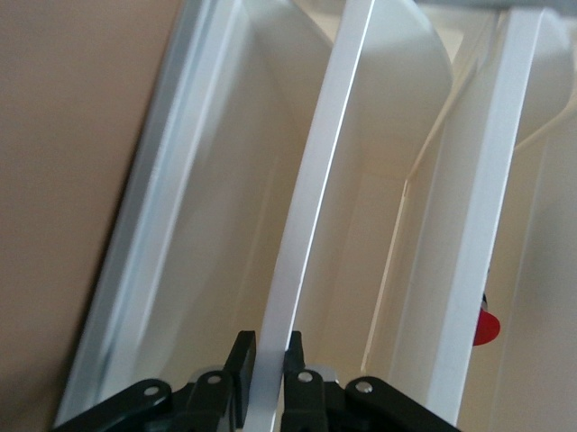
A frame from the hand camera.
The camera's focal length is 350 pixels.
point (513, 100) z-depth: 139 millimetres
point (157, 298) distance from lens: 160 millimetres
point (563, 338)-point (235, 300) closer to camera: point (563, 338)
